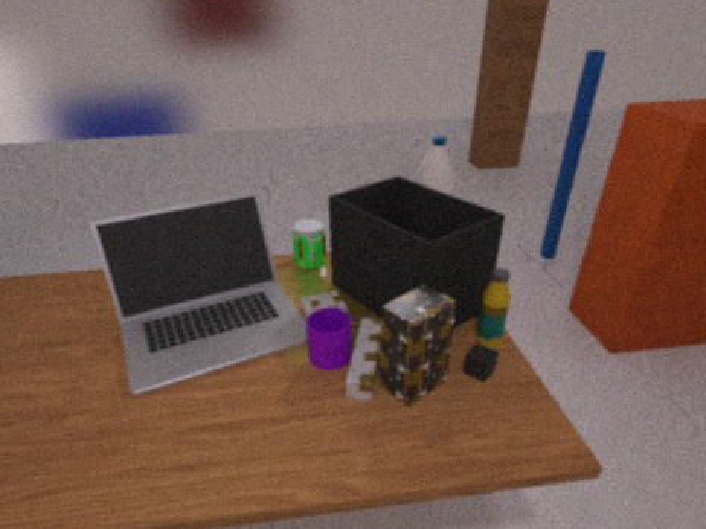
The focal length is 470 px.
Q1. Judging by depth only, is the surface at x=186, y=378 nearer to the viewer than the laptop at x=195, y=290?
A1. Yes

Q2. Is it the surface at x=508, y=258 or the cube at x=481, y=362 that's closer to the camera?
A2. The cube at x=481, y=362

Q3. How long would a straight line from the surface at x=186, y=378 to the mug at x=331, y=345 be?
A3. 0.269 metres

Q4. Depth-wise, which is further back, the surface at x=150, y=430 or the bottle at x=494, y=310?
A4. The bottle at x=494, y=310

Q5. From where the camera stands, is the surface at x=208, y=294 or the mug at x=331, y=345 closer?
A5. The mug at x=331, y=345

Q6. How far does the surface at x=354, y=250 lie from the point of view of this shot?
A6. 0.994 metres

Q7. What's the distance to the surface at x=447, y=352 from the camera position?
A7. 0.786 metres

Q8. What's the camera depth reading for the surface at x=112, y=270?
A8. 0.955 metres

